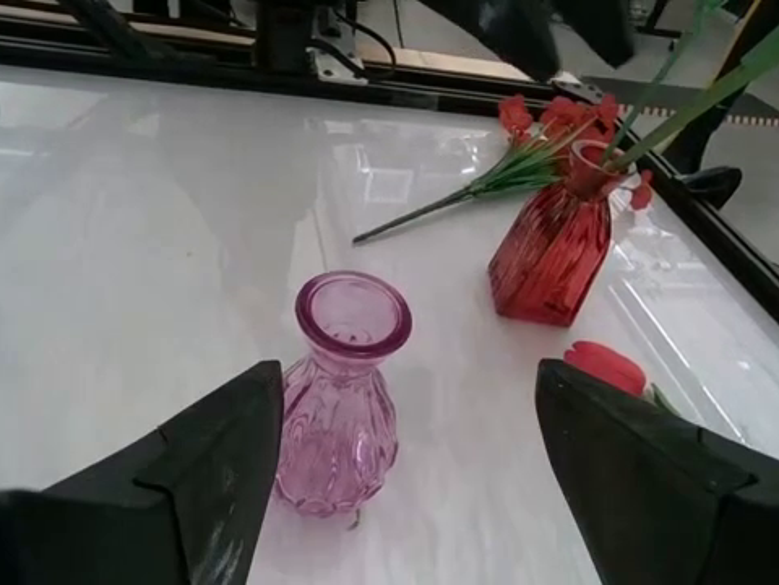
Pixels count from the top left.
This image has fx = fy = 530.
farthest of the red tulip at pixel (591, 356) and the pink vase at pixel (340, 446): red tulip
the red vase at pixel (552, 252) long side (inches): 4.6
camera range to the red vase at pixel (552, 252) (inches): 12.3
Euclidean the red vase at pixel (552, 252)–the pink vase at pixel (340, 446) (inches): 7.5
the red vase at pixel (552, 252) width (real) (inches): 2.2
